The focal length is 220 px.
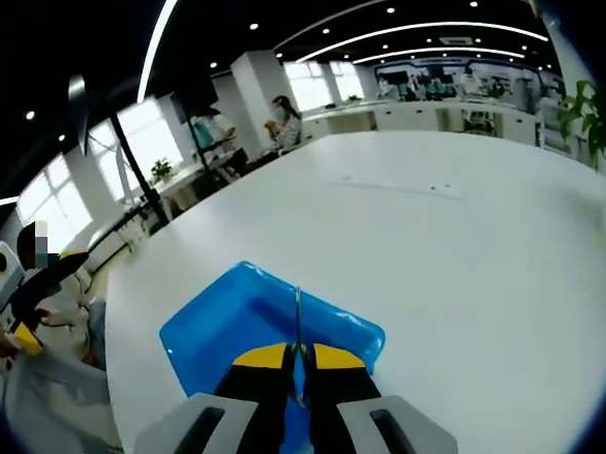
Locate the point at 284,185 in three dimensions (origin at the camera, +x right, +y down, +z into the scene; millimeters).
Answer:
(-48, -110, 570)

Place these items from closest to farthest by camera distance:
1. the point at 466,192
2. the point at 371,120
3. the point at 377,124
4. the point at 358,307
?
the point at 358,307 → the point at 466,192 → the point at 377,124 → the point at 371,120

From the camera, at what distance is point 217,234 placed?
435 mm

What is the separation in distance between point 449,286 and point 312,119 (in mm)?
3230

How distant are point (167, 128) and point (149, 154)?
1.973ft

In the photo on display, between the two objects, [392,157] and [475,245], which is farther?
[392,157]

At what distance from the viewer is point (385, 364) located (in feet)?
0.459

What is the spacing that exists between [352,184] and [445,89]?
5383 millimetres

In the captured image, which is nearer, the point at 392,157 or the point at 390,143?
the point at 392,157

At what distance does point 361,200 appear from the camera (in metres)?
0.382

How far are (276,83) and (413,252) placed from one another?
171.30 inches

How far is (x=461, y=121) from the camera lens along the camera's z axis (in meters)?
3.019

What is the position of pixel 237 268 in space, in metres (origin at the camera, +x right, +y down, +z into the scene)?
(-0.069, 0.043, 0.219)

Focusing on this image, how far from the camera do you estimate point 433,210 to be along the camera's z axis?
292mm

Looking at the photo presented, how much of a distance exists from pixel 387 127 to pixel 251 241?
260.7 centimetres

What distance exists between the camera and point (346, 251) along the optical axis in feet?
0.901

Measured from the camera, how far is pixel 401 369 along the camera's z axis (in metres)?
0.131

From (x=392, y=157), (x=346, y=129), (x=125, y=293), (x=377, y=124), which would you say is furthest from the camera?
(x=346, y=129)

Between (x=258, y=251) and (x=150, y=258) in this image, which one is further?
(x=150, y=258)

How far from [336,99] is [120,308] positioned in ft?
22.064

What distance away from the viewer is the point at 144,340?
218mm

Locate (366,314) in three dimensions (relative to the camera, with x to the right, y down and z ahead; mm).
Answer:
(60, 82, 187)

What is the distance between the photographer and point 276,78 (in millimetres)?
3481
